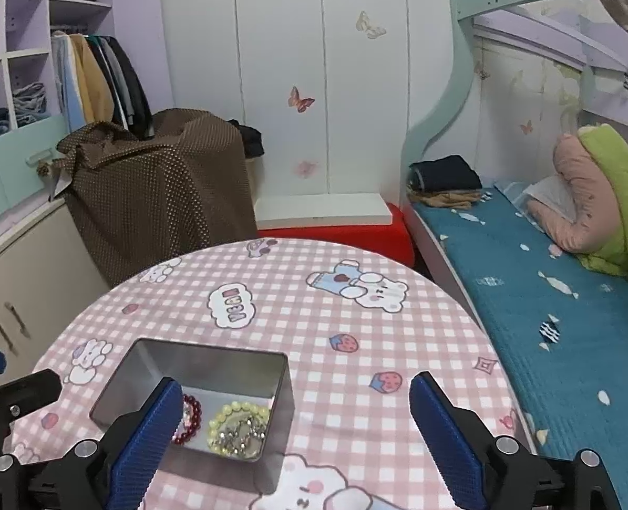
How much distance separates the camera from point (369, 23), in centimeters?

125.4

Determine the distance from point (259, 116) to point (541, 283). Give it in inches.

55.5

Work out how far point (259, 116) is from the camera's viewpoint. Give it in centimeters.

149.4

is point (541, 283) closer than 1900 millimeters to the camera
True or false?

True.

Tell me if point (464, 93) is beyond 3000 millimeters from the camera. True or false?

False.

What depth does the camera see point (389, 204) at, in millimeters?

1706

